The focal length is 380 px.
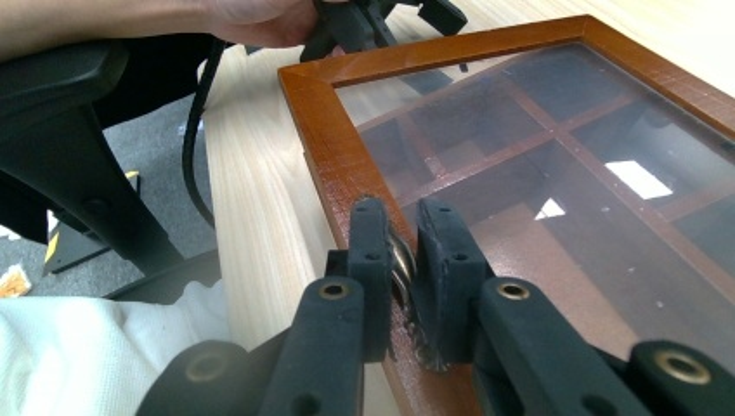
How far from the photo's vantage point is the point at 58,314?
30.3 cm

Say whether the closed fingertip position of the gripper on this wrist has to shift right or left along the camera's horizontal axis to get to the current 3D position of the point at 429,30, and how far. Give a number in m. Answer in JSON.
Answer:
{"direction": "right", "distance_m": 0.052}

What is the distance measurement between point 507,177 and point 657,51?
0.20 m

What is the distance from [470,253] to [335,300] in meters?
0.03

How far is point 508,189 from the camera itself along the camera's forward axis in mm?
182

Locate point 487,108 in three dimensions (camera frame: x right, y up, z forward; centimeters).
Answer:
(7.0, 5.7, 21.6)

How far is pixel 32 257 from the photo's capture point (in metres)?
1.33

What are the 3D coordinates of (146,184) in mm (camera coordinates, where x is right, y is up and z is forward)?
(-836, 87, 1423)

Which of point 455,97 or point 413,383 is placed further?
point 455,97

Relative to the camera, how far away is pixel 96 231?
431 mm

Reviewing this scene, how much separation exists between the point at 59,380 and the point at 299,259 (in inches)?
7.47

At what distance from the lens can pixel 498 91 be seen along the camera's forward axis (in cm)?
22.5

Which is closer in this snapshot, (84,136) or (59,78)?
(59,78)

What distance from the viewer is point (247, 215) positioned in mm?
289

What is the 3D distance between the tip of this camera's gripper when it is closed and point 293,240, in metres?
0.17

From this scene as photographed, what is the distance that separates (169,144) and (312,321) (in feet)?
5.56

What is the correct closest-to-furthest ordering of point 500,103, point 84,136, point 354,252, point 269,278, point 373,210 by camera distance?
point 354,252 → point 373,210 → point 500,103 → point 269,278 → point 84,136

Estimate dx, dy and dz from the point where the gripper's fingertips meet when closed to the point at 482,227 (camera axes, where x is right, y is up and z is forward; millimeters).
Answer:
(43, -3, 58)

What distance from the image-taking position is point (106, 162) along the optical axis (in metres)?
0.38

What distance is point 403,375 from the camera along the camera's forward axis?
0.09 metres

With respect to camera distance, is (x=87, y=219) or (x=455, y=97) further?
(x=87, y=219)

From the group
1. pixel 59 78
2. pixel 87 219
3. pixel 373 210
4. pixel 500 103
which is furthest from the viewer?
pixel 87 219

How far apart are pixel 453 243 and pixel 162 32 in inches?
13.49

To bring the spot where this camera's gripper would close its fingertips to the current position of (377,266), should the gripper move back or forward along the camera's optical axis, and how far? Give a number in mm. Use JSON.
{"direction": "back", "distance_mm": 33}

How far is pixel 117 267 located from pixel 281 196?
1208mm

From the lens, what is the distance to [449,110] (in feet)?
0.71

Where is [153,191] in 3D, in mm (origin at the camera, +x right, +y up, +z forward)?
(-792, 60, 1392)
